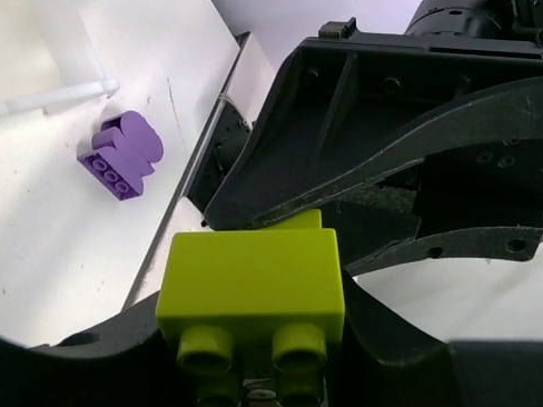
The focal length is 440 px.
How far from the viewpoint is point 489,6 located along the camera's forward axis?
202 millimetres

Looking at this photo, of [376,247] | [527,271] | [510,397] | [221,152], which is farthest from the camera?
[527,271]

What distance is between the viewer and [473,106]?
12.5cm

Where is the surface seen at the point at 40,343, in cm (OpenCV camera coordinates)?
(-19.1, 11.6, 36.5)

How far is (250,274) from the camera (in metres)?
0.071

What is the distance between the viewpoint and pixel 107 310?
1.400ft

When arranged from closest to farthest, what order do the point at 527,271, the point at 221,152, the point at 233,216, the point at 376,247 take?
the point at 233,216 < the point at 376,247 < the point at 221,152 < the point at 527,271

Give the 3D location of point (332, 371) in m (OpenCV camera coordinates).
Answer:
(0.012, 0.033, 0.085)

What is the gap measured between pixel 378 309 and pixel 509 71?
0.088 metres

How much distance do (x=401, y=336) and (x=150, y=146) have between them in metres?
0.435

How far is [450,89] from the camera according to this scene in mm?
139

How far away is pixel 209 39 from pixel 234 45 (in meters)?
0.073

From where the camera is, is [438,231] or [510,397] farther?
[438,231]

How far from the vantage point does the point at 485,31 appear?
0.184m

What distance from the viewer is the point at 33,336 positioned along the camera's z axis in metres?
0.361

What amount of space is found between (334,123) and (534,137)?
0.063 metres

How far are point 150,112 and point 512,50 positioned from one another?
0.461 meters

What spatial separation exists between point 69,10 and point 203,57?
27.0 centimetres

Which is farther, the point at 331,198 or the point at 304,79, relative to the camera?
the point at 304,79

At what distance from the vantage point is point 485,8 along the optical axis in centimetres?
19.8

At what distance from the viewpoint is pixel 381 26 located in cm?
72.6

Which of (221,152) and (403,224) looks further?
(221,152)

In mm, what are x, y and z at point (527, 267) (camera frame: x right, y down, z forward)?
(780, 195, 1285)
